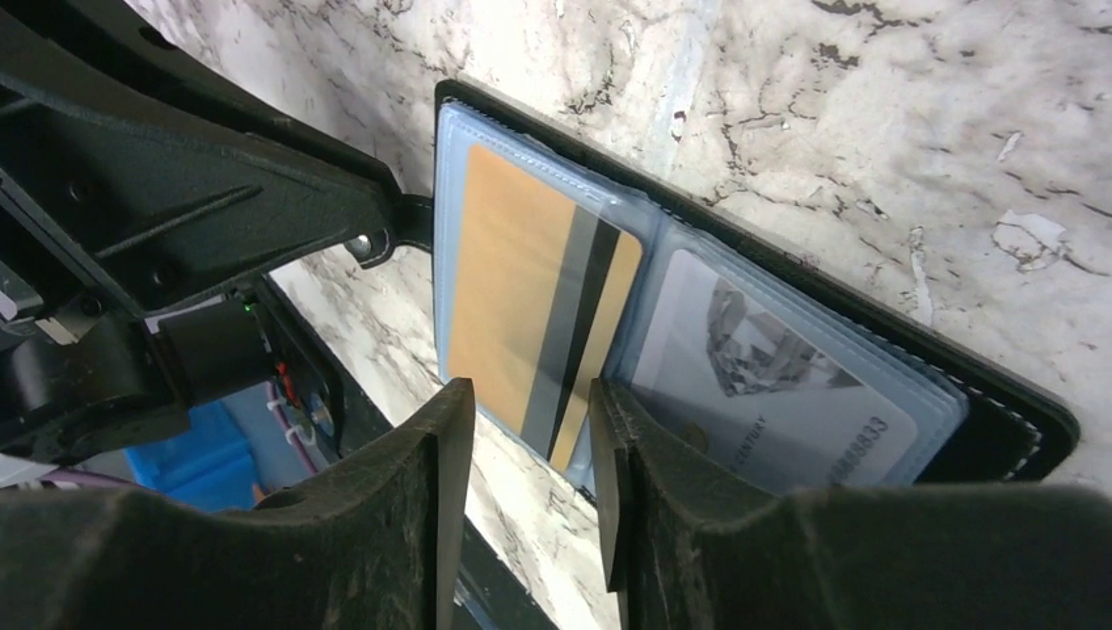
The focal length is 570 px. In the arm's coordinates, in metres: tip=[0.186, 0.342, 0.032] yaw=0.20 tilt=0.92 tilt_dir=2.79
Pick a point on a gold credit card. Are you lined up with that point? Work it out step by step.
Gold credit card: pixel (546, 265)
Where the gripper would land if lowered vertically: (561, 375)
Error right in the picture ≈ -0.004 m
Error up in the picture ≈ 0.030 m
Picture right, in the arm's axes = (cos(yaw), sin(yaw)) = (cos(0.20), sin(0.20)) = (0.980, 0.199)
Picture up, in the arm's axes = (-sin(yaw), cos(yaw)) = (-0.199, 0.980)
Move = error right × picture right + error up × picture up = -0.004 × (0.980, 0.199) + 0.030 × (-0.199, 0.980) = (-0.010, 0.029) m
Goal = tip + move = (0.186, 0.342) + (-0.010, 0.029) = (0.176, 0.371) m
Length of the move = √((-0.010)² + 0.029²) = 0.031 m
Lined up (within 0.02 m)? 0.031 ≥ 0.02, so no
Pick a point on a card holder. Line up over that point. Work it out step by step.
Card holder: pixel (1009, 439)
Where the gripper would land if lowered vertically: (561, 375)
Error right in the picture ≈ 0.093 m
Error up in the picture ≈ 0.027 m (measured in the arm's xy plane; from this camera angle, the point appears below the landing spot)
Picture right, in the arm's axes = (cos(yaw), sin(yaw)) = (cos(0.20), sin(0.20)) = (0.980, 0.199)
Picture up, in the arm's axes = (-sin(yaw), cos(yaw)) = (-0.199, 0.980)
Move = error right × picture right + error up × picture up = 0.093 × (0.980, 0.199) + 0.027 × (-0.199, 0.980) = (0.086, 0.045) m
Goal = tip + move = (0.186, 0.342) + (0.086, 0.045) = (0.272, 0.387) m
Length of the move = √(0.086² + 0.045²) = 0.097 m
Lined up to begin with (within 0.02 m)? 0.097 ≥ 0.02, so no
